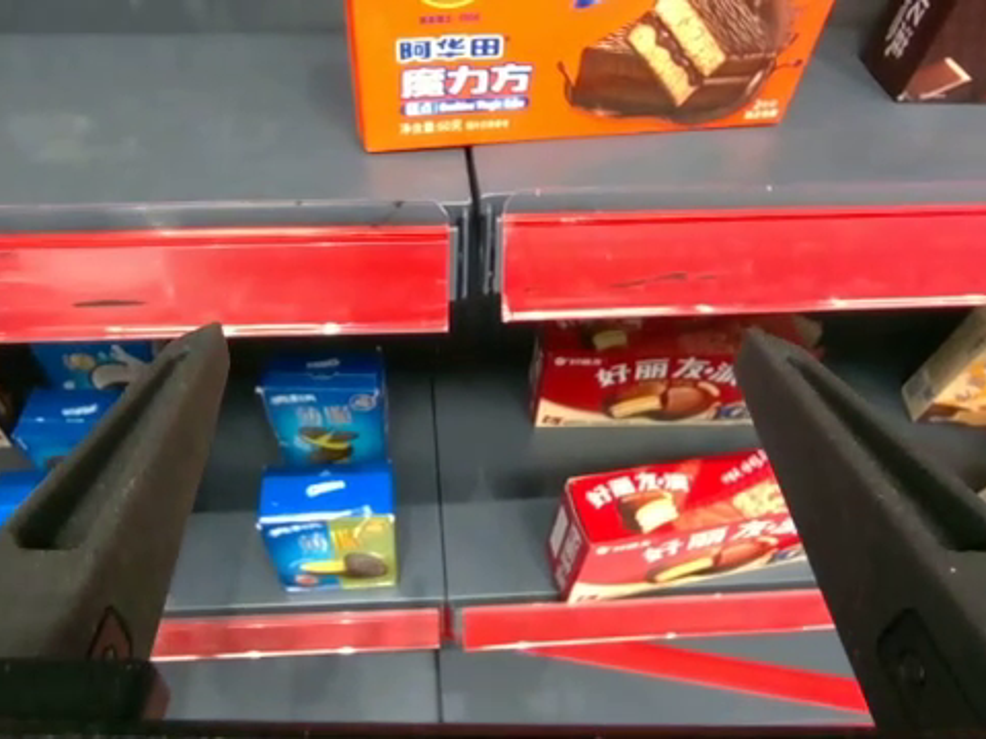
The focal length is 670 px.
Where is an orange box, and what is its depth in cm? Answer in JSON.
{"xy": [479, 70], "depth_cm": 24.5}
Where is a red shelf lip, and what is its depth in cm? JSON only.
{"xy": [759, 259], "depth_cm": 25.7}
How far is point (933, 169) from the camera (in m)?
0.256
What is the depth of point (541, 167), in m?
0.257
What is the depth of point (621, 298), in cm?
26.2
